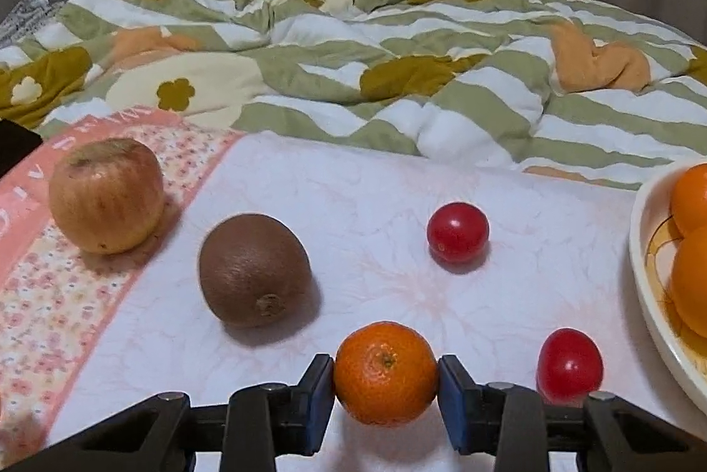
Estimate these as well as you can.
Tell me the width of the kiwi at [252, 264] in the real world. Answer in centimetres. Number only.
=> 5.1
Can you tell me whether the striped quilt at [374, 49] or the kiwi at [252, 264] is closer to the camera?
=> kiwi
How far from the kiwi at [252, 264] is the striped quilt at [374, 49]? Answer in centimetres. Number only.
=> 64.2
